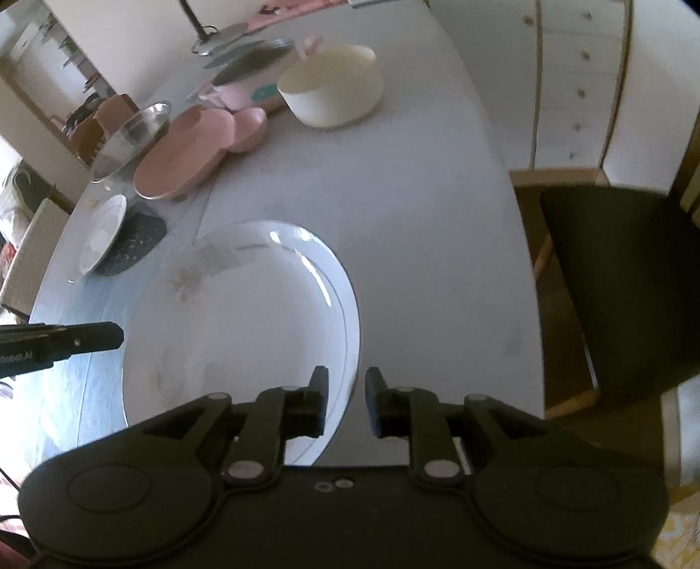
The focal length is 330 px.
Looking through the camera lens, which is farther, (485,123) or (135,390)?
(485,123)

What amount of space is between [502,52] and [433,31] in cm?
42.9

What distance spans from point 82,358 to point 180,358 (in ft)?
0.749

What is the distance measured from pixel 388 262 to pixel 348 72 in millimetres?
248

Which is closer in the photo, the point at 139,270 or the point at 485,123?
the point at 485,123

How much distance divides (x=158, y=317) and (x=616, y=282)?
64.7cm

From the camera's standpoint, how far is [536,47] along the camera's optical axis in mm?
613

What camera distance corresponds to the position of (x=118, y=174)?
16.03 inches

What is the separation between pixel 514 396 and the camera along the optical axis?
16.9 centimetres

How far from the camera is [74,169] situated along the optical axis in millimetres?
1610

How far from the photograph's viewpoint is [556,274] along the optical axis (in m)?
0.876

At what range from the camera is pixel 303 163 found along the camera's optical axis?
319 millimetres

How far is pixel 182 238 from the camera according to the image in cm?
32.7

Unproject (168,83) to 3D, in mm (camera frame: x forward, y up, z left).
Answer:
(735, 596, 525)

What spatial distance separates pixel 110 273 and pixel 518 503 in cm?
47.0

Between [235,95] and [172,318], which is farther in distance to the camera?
[235,95]

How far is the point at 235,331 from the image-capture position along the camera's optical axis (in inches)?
8.50

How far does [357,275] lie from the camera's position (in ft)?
0.783

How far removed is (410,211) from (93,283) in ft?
1.392

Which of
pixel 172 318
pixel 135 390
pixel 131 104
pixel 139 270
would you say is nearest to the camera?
pixel 135 390

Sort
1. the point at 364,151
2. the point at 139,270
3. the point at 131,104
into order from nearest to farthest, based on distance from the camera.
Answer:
1. the point at 364,151
2. the point at 139,270
3. the point at 131,104

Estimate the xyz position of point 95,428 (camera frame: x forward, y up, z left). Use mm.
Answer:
(250, -149, 270)

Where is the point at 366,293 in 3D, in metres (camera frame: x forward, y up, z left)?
(0.230, -0.006, -0.012)
